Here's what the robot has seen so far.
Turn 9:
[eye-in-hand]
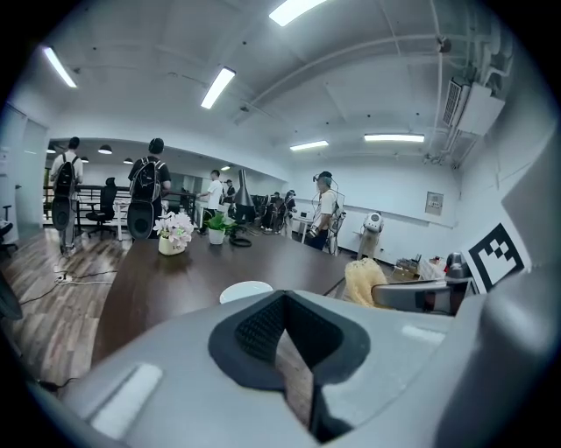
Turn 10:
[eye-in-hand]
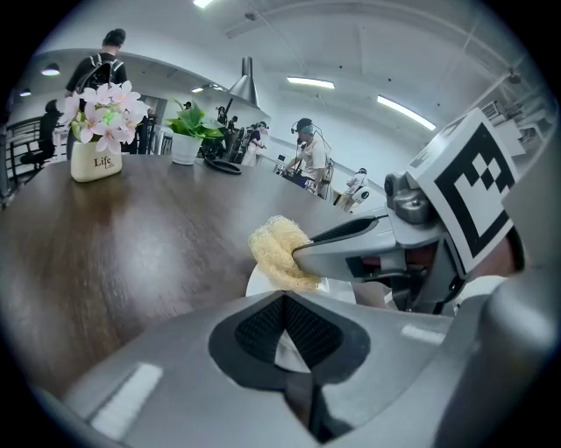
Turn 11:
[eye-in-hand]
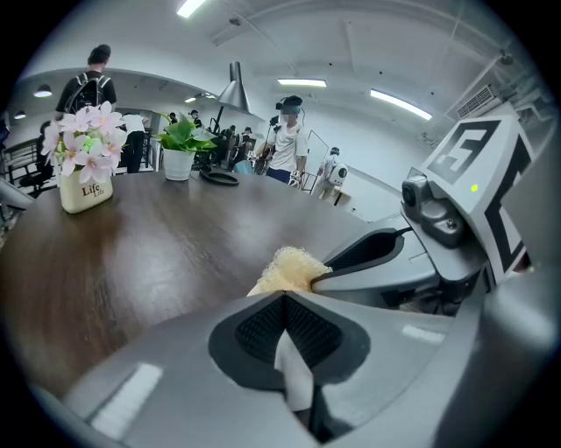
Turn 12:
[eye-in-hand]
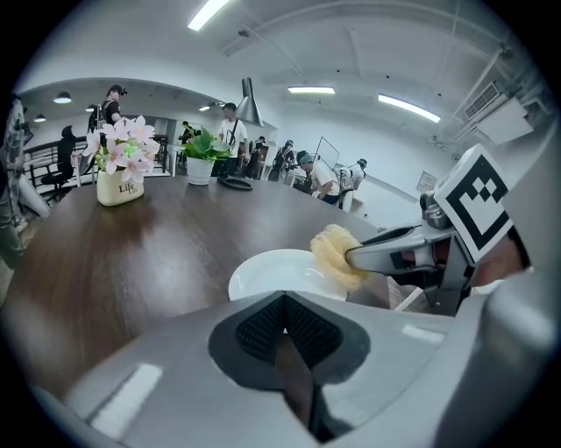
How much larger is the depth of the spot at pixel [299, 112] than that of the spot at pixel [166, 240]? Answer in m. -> approx. 3.41 metres
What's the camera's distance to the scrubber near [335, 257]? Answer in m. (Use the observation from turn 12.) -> approx. 0.16 metres
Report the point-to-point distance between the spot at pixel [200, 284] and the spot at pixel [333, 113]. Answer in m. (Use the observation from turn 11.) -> approx. 4.56 metres
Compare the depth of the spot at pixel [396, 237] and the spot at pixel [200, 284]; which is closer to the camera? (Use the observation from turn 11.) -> the spot at pixel [396, 237]
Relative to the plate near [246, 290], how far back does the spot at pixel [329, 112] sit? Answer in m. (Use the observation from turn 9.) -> approx. 1.99 metres
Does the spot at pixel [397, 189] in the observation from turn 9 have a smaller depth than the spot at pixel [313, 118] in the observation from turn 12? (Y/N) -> Y
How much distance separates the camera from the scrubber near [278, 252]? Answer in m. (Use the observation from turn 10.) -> approx. 0.13 metres
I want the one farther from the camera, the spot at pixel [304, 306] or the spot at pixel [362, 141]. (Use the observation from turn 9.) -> the spot at pixel [362, 141]
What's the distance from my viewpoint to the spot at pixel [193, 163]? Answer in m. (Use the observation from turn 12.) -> approx. 0.38 metres
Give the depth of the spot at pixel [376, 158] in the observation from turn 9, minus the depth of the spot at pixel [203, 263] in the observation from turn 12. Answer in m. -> 2.97 metres
